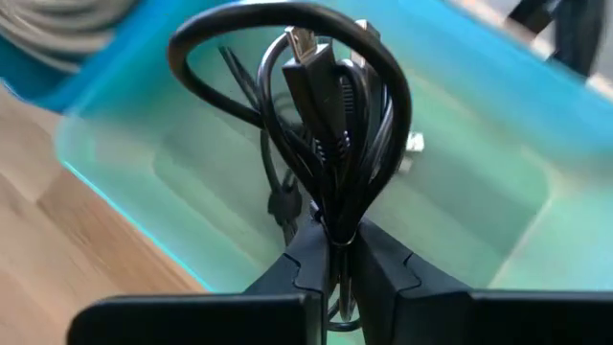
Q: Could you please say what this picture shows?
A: A black gripper holds a bundled black cable above a translucent teal bin, with a wood-look surface at the left.
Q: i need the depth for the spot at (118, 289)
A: 21.4 cm
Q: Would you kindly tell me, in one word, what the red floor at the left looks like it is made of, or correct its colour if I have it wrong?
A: Brown
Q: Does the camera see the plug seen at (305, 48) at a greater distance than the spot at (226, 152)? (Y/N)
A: N
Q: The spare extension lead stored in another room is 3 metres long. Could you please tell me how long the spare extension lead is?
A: The spare extension lead is 3 metres long.
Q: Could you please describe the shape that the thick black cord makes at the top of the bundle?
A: A rounded loop
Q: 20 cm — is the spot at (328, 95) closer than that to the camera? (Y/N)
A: Y
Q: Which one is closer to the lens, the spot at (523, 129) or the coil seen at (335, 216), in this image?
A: the coil seen at (335, 216)
